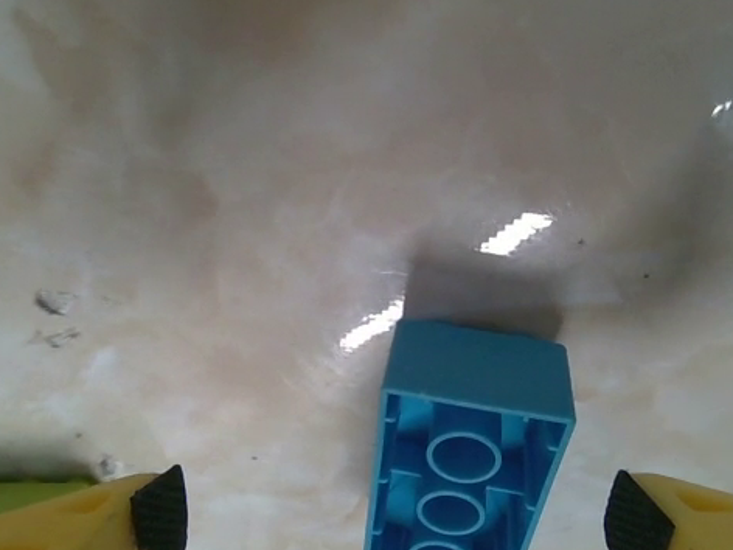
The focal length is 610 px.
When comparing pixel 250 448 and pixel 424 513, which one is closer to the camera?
pixel 424 513

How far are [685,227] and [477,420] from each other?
4.7cm

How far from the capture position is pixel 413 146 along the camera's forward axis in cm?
10.1

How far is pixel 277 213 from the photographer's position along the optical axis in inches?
4.43

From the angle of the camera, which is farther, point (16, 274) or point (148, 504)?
point (16, 274)

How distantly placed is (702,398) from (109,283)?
4.82 inches

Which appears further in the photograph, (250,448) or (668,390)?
(250,448)

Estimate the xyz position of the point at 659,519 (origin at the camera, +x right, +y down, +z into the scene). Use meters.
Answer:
(0.037, 0.031, 0.075)

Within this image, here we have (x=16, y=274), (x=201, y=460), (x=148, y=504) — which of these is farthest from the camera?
(x=201, y=460)

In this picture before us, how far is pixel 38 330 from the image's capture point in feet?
0.464

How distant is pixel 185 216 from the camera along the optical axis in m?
0.117

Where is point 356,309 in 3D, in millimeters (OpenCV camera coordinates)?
(-2, 7, 121)

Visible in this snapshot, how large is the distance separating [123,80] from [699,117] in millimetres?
93

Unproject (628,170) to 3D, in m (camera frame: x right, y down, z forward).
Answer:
(0.042, -0.017, 0.095)

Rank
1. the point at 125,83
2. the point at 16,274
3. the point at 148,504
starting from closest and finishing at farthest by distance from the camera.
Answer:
1. the point at 148,504
2. the point at 125,83
3. the point at 16,274

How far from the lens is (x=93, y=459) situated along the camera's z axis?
6.48 inches

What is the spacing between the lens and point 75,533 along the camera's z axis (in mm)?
72

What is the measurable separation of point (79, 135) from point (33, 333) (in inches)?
2.17

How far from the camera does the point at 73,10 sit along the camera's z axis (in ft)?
0.326

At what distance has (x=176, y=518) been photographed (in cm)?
9.4

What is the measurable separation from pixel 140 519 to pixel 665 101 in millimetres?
95

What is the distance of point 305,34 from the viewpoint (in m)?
0.094

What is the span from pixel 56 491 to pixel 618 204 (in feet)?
0.515
